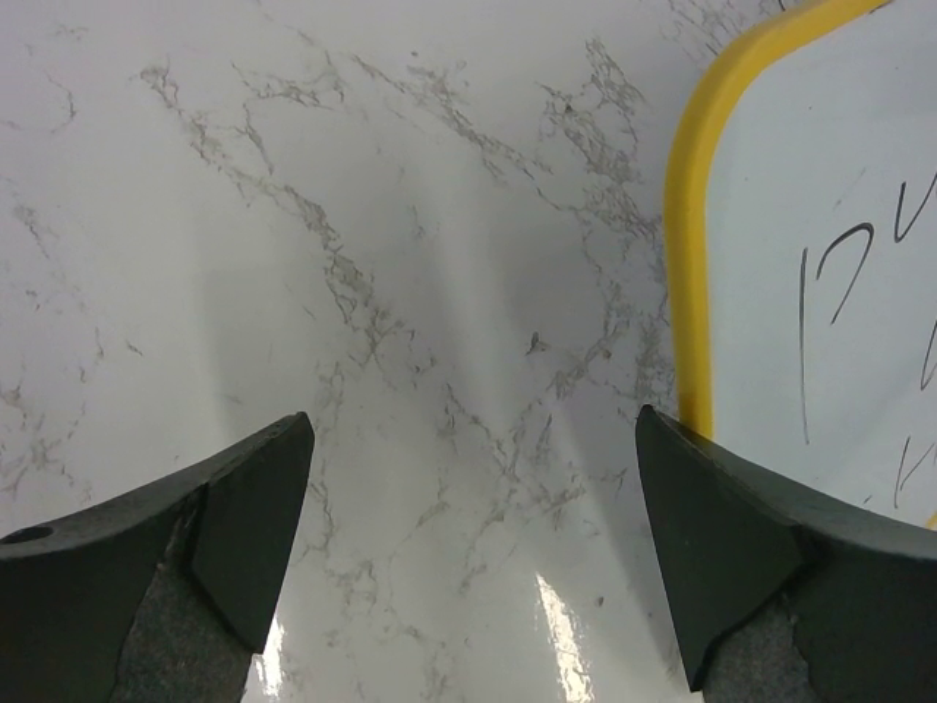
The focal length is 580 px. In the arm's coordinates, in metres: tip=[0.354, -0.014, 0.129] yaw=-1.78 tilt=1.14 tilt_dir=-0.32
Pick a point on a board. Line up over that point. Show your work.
Board: at (801, 208)
Going straight down, the gripper lands at: (416, 458)
Error right in the image ≈ 0.062 m
Error up in the image ≈ 0.041 m
Image right, in the arm's axes = (cos(yaw), sin(yaw)) = (cos(-1.78), sin(-1.78)) = (-0.208, -0.978)
Image up, in the arm's axes = (-sin(yaw), cos(yaw)) = (0.978, -0.208)
Move = error right × image right + error up × image up = 0.062 × (-0.208, -0.978) + 0.041 × (0.978, -0.208) = (0.027, -0.069) m
Goal = tip + move = (0.354, -0.014) + (0.027, -0.069) = (0.381, -0.083) m
Distance to move = √(0.027² + (-0.069)²) = 0.074 m
Lined up already (within 0.02 m)? 0.074 ≥ 0.02, so no
